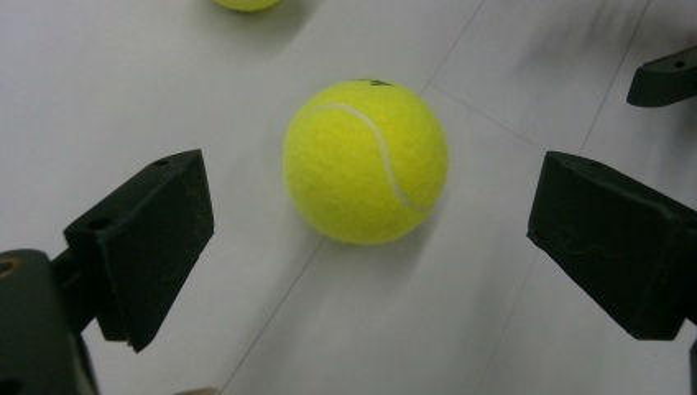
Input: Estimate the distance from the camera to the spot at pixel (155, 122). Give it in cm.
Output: 18.1
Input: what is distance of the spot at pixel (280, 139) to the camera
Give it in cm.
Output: 18.4
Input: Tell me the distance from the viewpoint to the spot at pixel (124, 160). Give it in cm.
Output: 17.2
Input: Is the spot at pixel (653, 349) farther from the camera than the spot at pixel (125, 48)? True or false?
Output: False
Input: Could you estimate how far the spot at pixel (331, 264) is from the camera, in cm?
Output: 16.5
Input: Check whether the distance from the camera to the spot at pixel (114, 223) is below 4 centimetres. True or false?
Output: False
